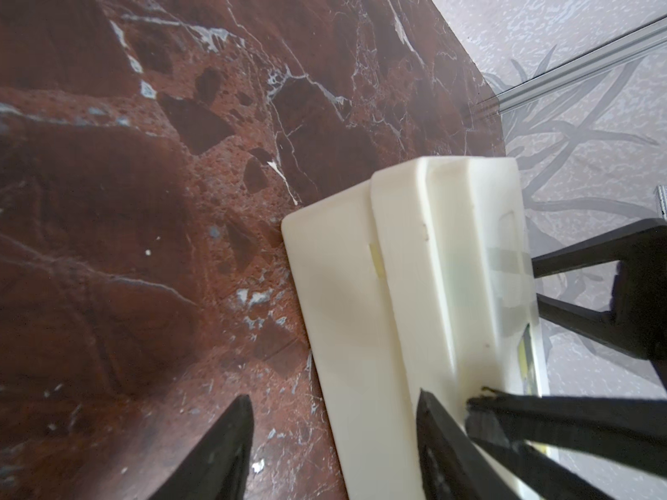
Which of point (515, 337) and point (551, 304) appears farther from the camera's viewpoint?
point (551, 304)

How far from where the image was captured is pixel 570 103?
0.598 meters

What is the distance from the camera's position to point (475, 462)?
0.211 ft

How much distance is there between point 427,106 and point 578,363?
608 mm

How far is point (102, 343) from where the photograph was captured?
95mm

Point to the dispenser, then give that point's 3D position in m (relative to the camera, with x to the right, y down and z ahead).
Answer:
(368, 303), at (0.015, 0.021, 0.118)

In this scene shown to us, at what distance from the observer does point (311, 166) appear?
17.7 cm

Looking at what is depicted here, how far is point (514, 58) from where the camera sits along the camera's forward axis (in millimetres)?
556

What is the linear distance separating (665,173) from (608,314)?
1.947ft

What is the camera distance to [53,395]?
0.085 m

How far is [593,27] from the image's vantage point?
50.6 centimetres

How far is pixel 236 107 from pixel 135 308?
0.099 meters

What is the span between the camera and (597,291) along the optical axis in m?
0.565

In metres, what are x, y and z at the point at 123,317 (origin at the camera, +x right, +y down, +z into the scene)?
(-0.075, 0.022, 0.100)

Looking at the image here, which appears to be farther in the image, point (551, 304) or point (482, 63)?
point (482, 63)

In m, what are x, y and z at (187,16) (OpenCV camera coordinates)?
(-0.068, -0.102, 0.130)

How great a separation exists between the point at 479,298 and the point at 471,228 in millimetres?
21
